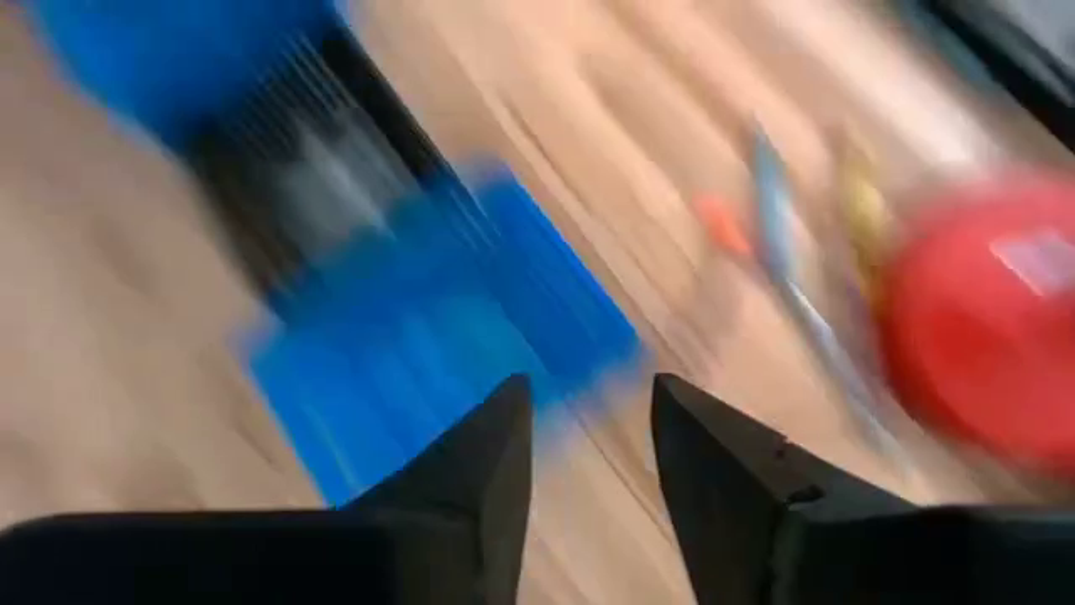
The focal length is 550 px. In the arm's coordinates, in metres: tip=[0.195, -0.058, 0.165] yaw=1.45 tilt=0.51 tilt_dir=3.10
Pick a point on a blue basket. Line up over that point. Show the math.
Blue basket: pixel (461, 303)
Going straight down, the gripper lands at: (585, 388)
Gap right in the picture ≈ -0.058 m
Gap up in the picture ≈ 0.039 m
Picture right, in the arm's axes = (cos(yaw), sin(yaw)) = (cos(1.45), sin(1.45)) = (0.121, 0.993)
Picture up, in the arm's axes = (-sin(yaw), cos(yaw)) = (-0.993, 0.121)
Move = gap right * picture right + gap up * picture up = -0.058 * (0.121, 0.993) + 0.039 * (-0.993, 0.121) = (-0.046, -0.053) m
Target = tip + move = (0.195, -0.058) + (-0.046, -0.053) = (0.149, -0.111) m
Distance to move = sqrt((-0.046)^2 + (-0.053)^2) = 0.070 m
Lined up before the move (within 0.02 m)? 0.070 >= 0.02, so no
